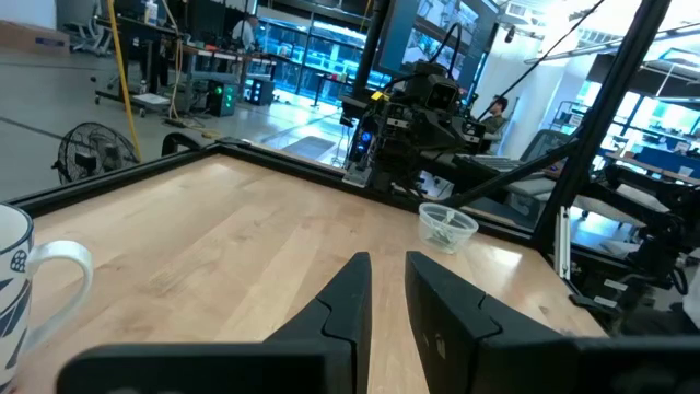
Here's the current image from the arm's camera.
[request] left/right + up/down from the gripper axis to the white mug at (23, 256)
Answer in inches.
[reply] You'd move 7.7 in left and 1.6 in down.
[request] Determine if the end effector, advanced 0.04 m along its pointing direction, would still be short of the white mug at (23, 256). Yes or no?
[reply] yes
